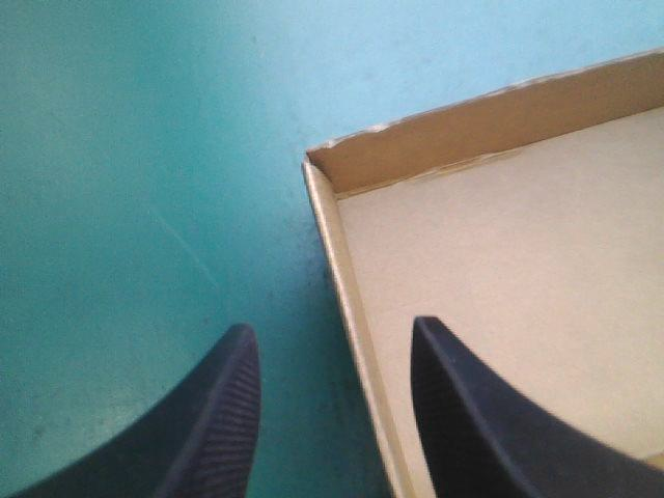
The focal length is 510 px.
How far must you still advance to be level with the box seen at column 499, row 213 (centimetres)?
17.2 cm
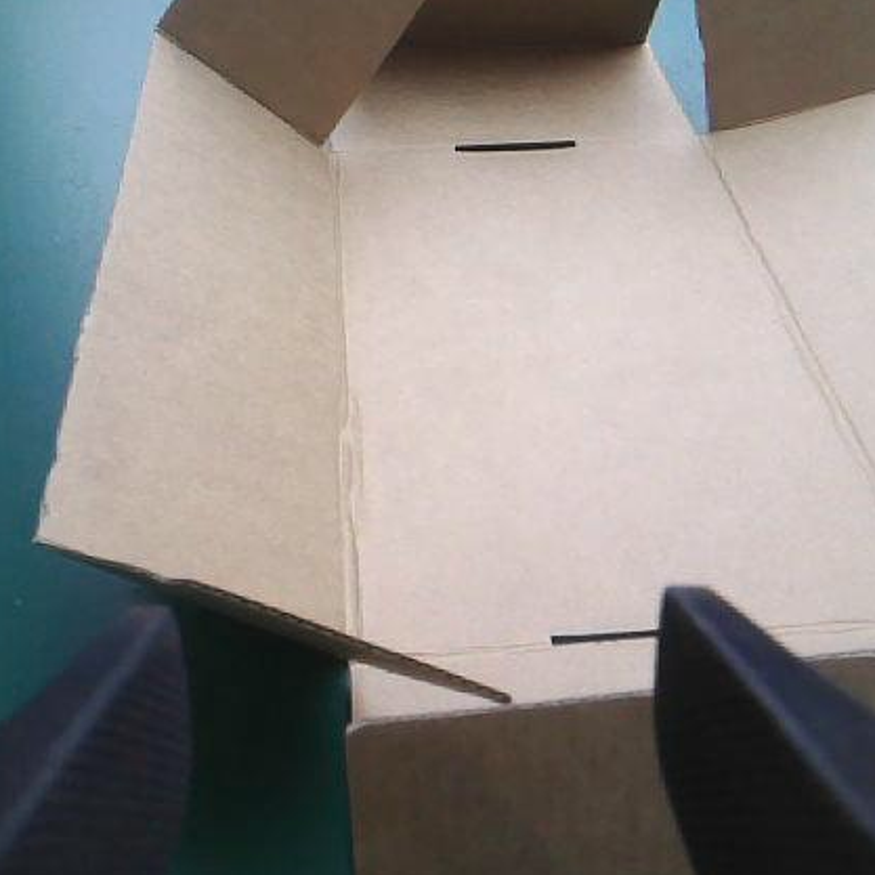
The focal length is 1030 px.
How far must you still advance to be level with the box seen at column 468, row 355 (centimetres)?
28.5 cm
